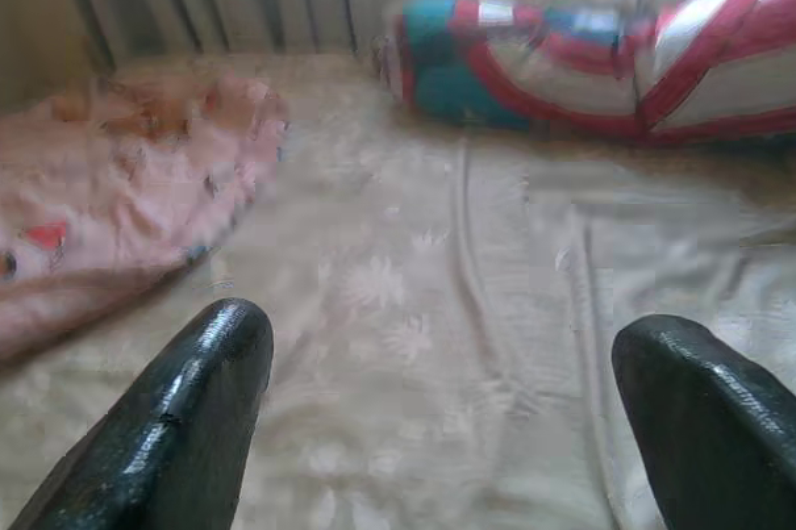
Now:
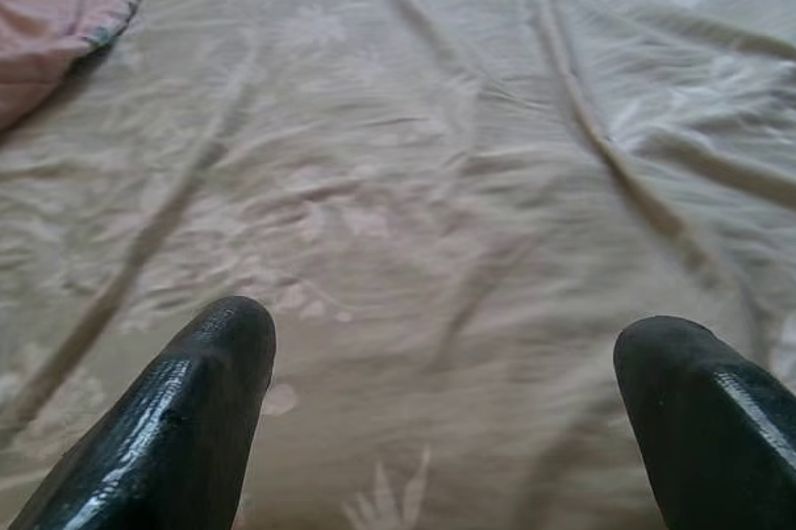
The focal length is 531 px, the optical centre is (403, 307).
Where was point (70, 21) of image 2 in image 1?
[179, 230]
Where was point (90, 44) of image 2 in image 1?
[186, 258]
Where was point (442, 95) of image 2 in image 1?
[474, 396]
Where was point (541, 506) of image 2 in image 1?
out of view
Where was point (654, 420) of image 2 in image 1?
on the gripper
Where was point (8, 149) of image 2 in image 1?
[87, 343]
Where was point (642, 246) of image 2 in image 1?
out of view
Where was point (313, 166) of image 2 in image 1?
[339, 445]
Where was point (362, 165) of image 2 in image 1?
[383, 458]
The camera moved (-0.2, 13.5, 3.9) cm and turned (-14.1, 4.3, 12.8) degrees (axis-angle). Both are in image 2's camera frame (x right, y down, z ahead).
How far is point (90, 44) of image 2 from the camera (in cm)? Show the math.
Match in image 1: (186, 258)
Lens distortion: small
Corrected for the turn = (186, 258) rotated by (14.1, -4.3, -12.8) degrees = (106, 177)
Disparity in y = 177 - 44 = 133 px
Pixels from centre = 177 - 307 = -130 px
Depth = (focal length * move down - pixels from centre * move ahead) / disparity = (531 * 13.5 - (-130) * 3.9) / 133 = (7168.5 - (-507)) / 133 = 7675.5 / 133 = 57.7 cm
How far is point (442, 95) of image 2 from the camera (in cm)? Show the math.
Match in image 1: (474, 396)
Lens distortion: small
Corrected for the turn = (474, 396) rotated by (14.1, -4.3, -12.8) degrees = (437, 252)
Disparity in y = 252 - 95 = 157 px
Pixels from centre = 252 - 307 = -55 px
Depth = (focal length * move down - pixels from centre * move ahead) / disparity = (531 * 13.5 - (-55) * 3.9) / 157 = (7168.5 - (-214.5)) / 157 = 7383 / 157 = 47.0 cm
